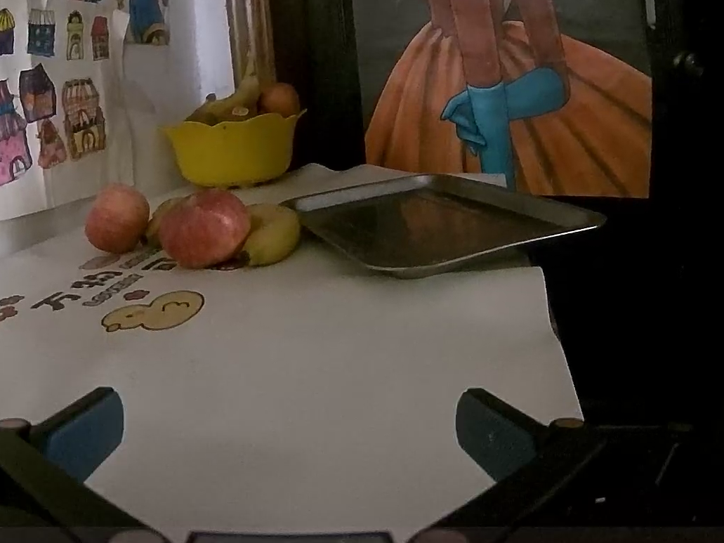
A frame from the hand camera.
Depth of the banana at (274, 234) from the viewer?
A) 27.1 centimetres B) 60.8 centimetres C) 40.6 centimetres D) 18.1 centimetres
C
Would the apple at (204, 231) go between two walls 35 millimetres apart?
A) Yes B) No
B
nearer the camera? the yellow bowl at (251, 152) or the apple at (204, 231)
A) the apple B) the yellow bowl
A
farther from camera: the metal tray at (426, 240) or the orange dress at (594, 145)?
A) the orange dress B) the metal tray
A
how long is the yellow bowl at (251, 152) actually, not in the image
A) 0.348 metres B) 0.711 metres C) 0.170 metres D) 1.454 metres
C
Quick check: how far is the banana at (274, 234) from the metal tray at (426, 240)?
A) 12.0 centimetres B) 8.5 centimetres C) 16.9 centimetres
A
